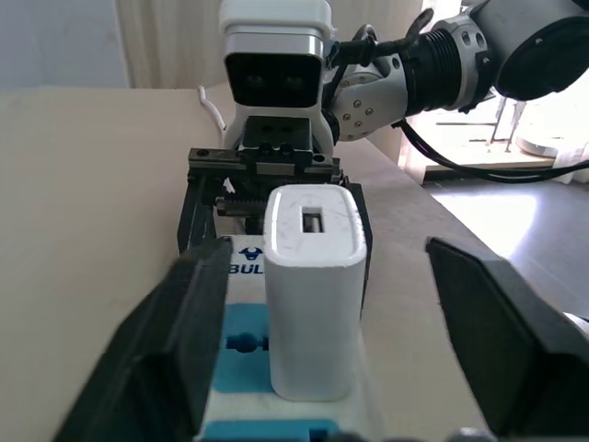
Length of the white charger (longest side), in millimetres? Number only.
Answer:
66
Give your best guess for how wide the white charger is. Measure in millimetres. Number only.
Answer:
25
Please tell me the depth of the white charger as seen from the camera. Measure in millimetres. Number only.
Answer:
91
